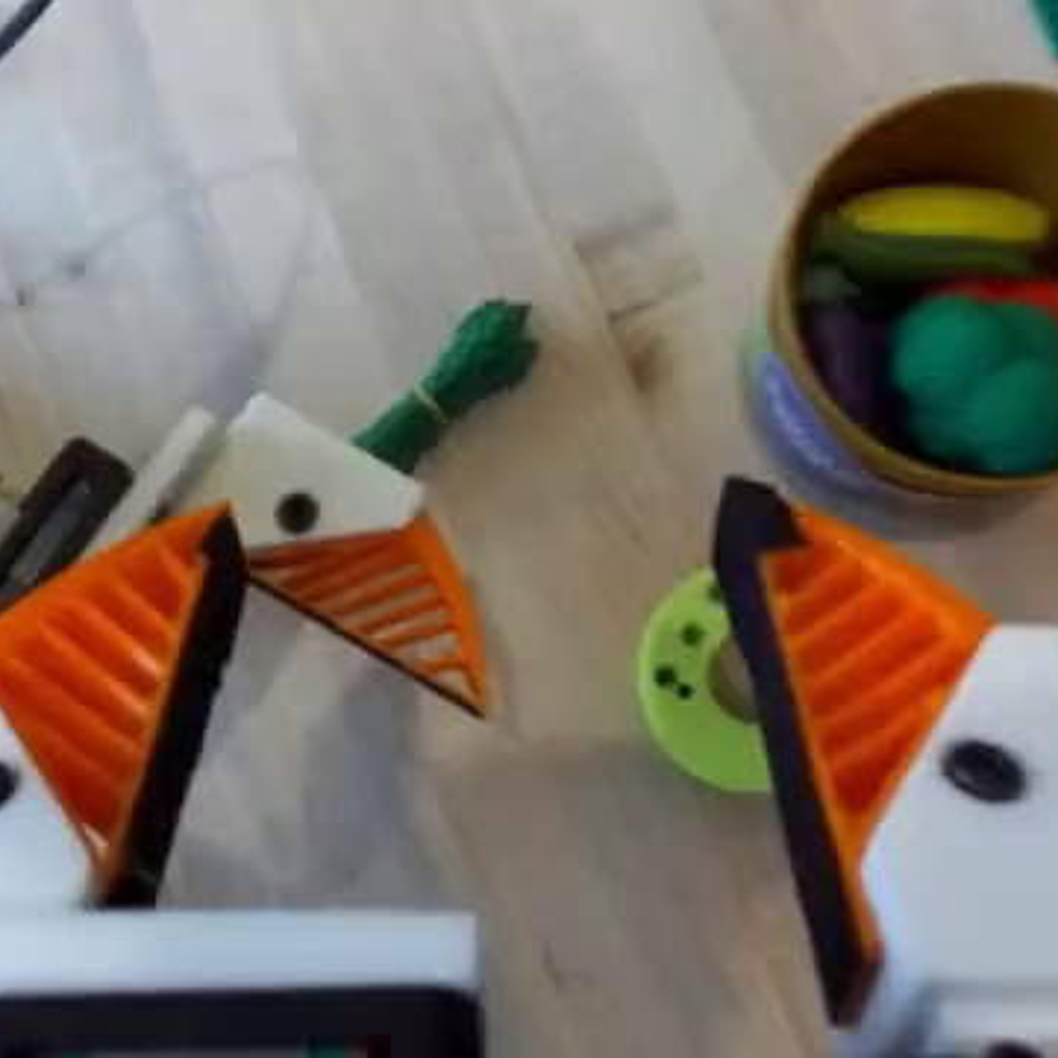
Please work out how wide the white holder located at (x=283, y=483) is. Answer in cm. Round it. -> 4
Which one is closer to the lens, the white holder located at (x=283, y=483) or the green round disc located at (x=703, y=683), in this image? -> white holder
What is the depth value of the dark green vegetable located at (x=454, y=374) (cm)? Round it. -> 43
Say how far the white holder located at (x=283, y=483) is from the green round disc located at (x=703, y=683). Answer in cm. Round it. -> 21
